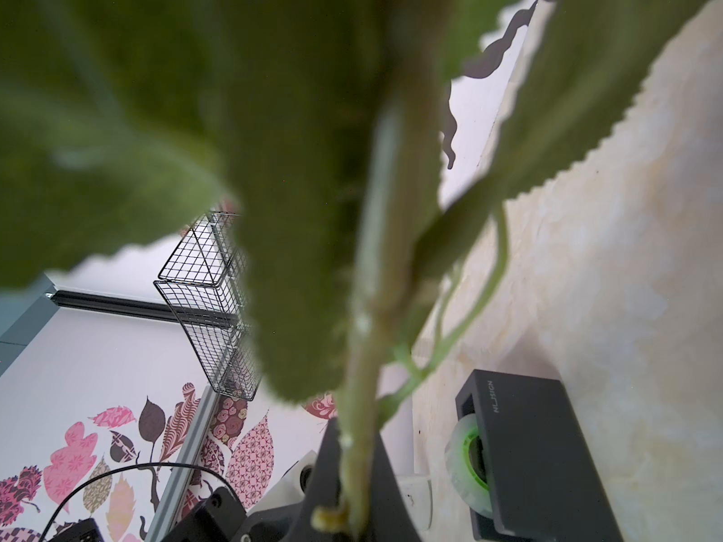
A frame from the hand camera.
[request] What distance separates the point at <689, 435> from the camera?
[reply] Around 132 mm.
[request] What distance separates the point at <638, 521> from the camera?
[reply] Around 151 mm.
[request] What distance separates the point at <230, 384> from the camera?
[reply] Around 696 mm.
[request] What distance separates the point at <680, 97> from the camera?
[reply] Around 150 mm.
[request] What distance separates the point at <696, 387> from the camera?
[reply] Around 132 mm.
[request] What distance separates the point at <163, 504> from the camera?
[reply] Around 549 mm.
